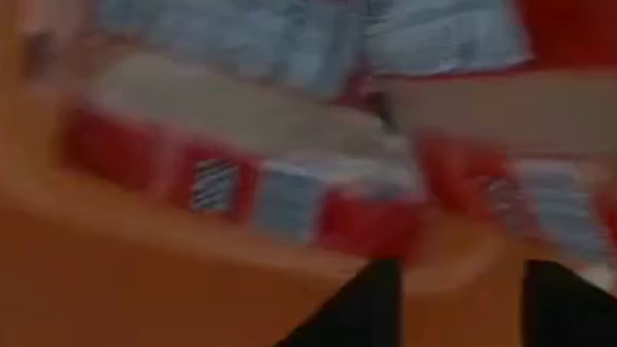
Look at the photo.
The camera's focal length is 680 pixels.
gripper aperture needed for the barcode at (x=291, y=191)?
2.7 cm.
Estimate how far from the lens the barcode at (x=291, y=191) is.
27.6 cm.
